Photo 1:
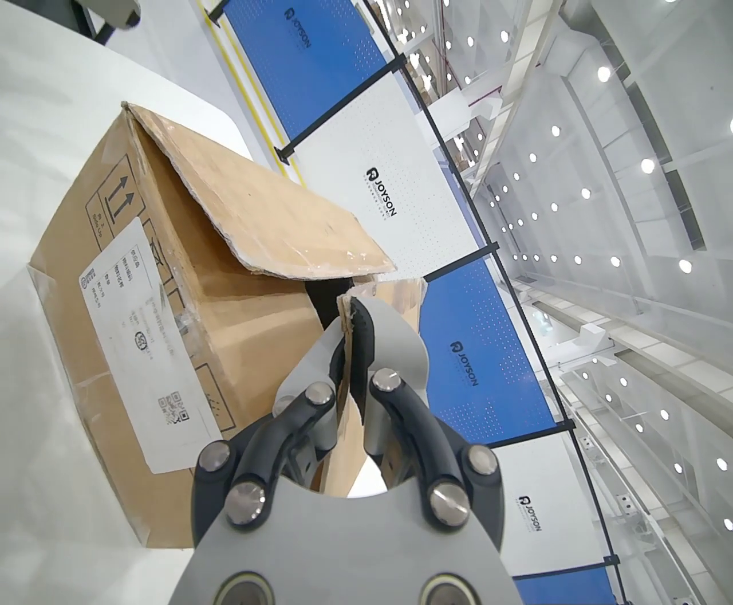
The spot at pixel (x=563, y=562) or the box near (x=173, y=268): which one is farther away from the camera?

It's the spot at pixel (x=563, y=562).

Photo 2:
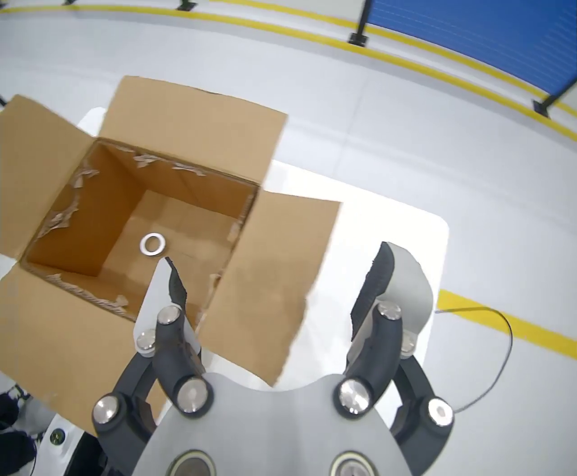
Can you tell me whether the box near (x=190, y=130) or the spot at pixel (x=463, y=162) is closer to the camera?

Looks like the box near (x=190, y=130).

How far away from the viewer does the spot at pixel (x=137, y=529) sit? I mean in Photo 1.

The camera is 18.8 cm from the spot at pixel (x=137, y=529).

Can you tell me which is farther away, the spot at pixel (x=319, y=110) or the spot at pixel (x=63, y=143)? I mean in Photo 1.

The spot at pixel (x=319, y=110) is farther.

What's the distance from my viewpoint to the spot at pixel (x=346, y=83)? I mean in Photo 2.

The spot at pixel (x=346, y=83) sits about 152.7 cm away.

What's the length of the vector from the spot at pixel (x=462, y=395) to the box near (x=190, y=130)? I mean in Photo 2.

Roughly 134.7 cm.

